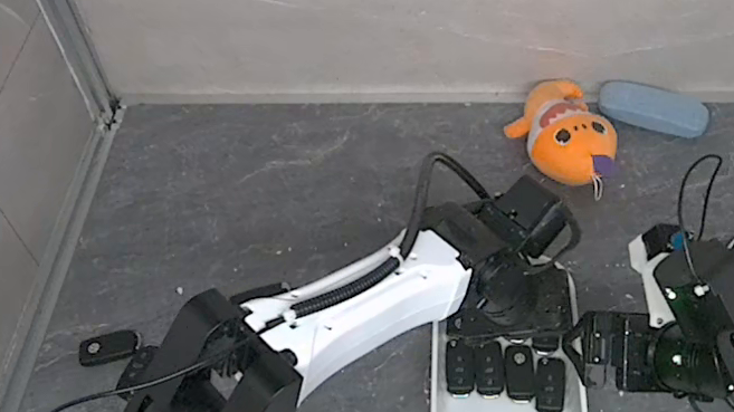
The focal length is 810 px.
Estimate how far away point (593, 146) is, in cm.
107.0
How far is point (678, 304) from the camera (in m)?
0.617
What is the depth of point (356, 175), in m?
1.144
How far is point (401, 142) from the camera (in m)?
1.184
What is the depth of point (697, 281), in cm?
60.0
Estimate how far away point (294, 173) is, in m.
1.149
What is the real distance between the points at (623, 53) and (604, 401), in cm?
52.3
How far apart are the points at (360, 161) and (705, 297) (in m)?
0.652
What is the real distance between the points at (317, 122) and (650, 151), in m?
0.489
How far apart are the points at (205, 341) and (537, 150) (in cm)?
65.8
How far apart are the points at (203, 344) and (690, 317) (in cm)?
35.2
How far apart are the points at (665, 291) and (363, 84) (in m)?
0.743
